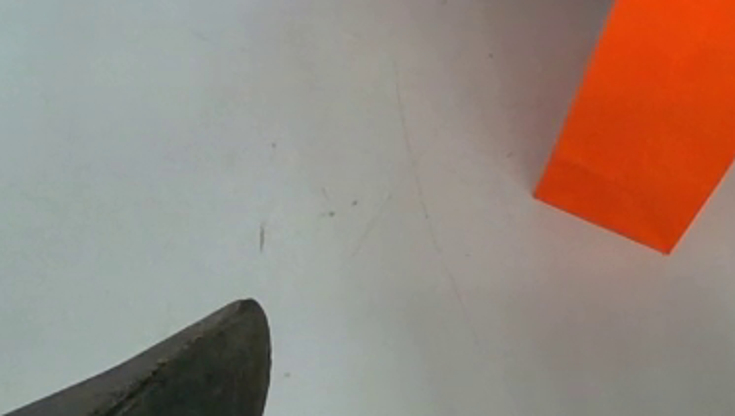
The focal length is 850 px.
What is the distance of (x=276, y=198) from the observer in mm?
599

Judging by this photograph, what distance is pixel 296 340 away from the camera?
0.537m

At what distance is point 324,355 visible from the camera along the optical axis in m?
0.531

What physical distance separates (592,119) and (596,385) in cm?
17.5

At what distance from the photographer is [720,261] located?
0.607 m

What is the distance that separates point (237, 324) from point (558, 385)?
43.1 cm

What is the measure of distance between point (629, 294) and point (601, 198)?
0.236 feet

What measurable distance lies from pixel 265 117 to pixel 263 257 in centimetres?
12.0

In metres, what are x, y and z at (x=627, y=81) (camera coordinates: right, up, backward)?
(0.161, 0.079, -0.507)

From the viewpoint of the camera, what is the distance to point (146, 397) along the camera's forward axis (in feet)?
0.352

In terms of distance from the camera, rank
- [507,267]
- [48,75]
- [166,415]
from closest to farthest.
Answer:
[166,415], [507,267], [48,75]

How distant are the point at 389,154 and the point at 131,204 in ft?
0.584

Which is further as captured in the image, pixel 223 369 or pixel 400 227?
pixel 400 227

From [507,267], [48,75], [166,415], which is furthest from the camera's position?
[48,75]

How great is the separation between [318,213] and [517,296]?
0.147 metres

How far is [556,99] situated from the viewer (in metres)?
0.688

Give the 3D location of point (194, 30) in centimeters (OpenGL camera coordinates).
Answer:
(-12.9, 13.6, -68.4)

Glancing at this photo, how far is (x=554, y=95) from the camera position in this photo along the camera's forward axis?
27.14 inches

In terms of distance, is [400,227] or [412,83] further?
[412,83]

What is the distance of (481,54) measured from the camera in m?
0.709

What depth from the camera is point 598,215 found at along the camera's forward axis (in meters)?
0.606

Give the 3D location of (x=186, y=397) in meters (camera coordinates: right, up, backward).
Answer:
(-0.023, -0.025, -0.118)

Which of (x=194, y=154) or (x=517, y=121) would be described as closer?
(x=194, y=154)
